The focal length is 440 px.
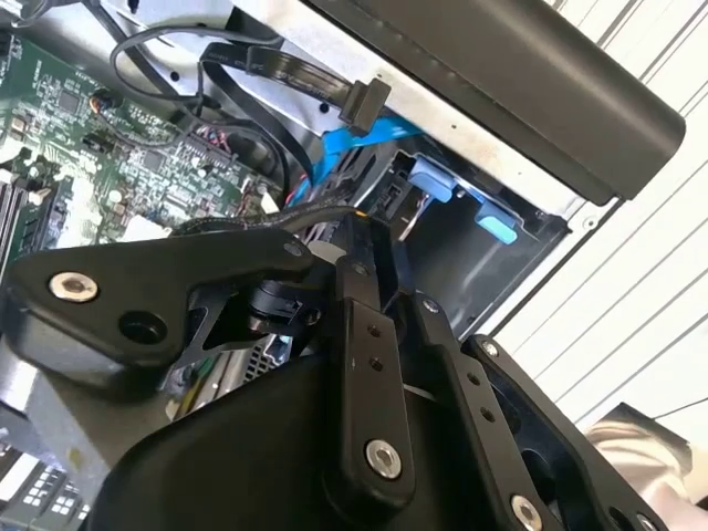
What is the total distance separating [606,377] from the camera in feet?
1.333

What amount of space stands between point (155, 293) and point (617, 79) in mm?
149

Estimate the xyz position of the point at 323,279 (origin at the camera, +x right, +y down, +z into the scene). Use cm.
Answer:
(-0.8, 0.4, 11.5)

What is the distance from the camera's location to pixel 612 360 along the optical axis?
39.5 centimetres

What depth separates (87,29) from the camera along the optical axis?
26.7 cm

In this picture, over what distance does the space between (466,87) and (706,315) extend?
1.227 ft

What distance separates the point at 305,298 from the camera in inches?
4.29

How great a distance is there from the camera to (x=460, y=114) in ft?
0.450

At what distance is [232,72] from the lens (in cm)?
19.3

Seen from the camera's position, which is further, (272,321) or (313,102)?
(313,102)

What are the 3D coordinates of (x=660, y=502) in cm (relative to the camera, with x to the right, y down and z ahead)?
(46.5, 36.0, 65.3)

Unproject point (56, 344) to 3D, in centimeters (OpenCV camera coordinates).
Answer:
(-4.3, 1.2, 6.4)

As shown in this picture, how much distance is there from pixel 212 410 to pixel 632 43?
32.5cm

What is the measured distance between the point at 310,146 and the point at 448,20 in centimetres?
18.2

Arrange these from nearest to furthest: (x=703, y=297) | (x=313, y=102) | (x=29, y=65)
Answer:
(x=313, y=102) < (x=29, y=65) < (x=703, y=297)

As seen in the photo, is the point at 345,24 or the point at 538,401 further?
the point at 345,24

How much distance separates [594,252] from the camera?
0.342 meters

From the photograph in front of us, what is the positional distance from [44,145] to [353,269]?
0.280 metres

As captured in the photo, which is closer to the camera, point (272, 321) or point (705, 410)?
point (272, 321)

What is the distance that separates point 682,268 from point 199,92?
382mm

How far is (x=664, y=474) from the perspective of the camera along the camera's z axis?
65.8cm

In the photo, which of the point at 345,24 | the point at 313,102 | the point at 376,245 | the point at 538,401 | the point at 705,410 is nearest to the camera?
the point at 538,401

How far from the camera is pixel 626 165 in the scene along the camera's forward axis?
143 millimetres
